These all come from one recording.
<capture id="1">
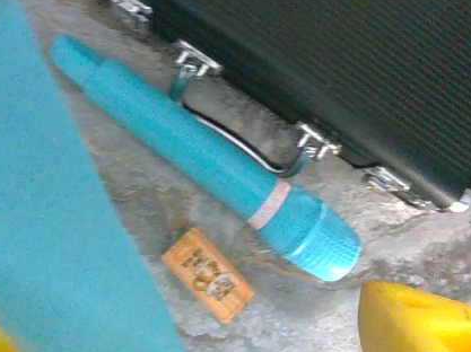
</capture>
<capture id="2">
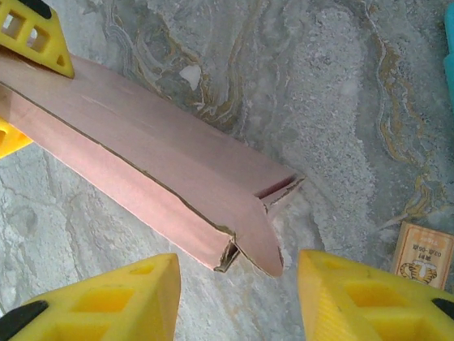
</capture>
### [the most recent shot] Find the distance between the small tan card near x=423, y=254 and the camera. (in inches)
Roughly 7.9 inches from the viewpoint.

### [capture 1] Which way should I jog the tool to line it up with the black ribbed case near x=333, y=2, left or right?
Hmm, right.

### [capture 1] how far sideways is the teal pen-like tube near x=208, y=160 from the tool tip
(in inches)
Something like 0.9 inches left.

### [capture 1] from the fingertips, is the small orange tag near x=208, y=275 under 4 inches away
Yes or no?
No.

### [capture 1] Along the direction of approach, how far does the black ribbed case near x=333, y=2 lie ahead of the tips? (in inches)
Estimated 8.3 inches.

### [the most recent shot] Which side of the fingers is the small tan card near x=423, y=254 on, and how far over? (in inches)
Close to 4.7 inches right.

